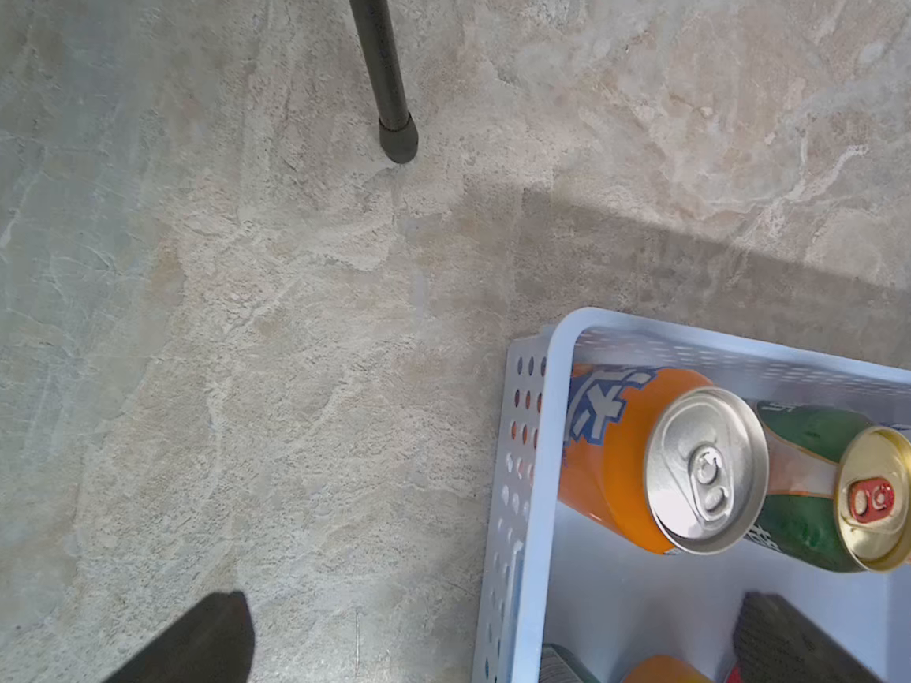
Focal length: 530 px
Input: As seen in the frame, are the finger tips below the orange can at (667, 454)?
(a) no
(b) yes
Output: b
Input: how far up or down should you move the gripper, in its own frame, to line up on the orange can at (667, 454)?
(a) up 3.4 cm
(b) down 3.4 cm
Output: b
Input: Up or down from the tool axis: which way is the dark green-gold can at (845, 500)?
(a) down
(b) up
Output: a
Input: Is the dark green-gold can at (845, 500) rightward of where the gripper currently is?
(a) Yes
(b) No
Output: a
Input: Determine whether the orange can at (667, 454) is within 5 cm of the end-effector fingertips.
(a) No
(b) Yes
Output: a
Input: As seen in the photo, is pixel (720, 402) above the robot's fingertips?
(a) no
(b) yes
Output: b
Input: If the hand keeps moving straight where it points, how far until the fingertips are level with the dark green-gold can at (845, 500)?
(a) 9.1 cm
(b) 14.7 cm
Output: a
